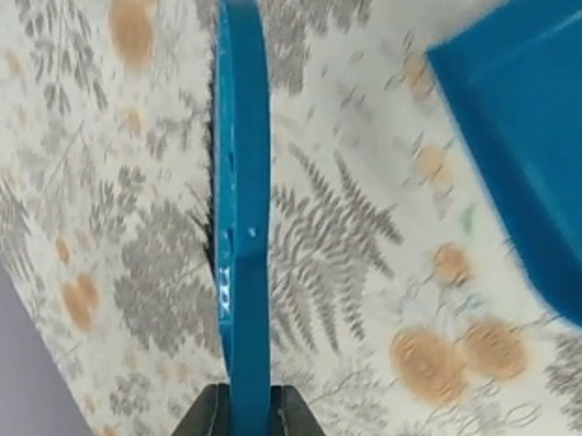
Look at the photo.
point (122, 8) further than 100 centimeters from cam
no

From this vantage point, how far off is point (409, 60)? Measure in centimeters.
28.6 centimeters

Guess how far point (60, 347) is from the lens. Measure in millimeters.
670 millimeters

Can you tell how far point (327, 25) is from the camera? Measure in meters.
0.308 meters

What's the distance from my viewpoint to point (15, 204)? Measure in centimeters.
61.5 centimeters

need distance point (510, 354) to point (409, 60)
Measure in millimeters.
123 millimeters

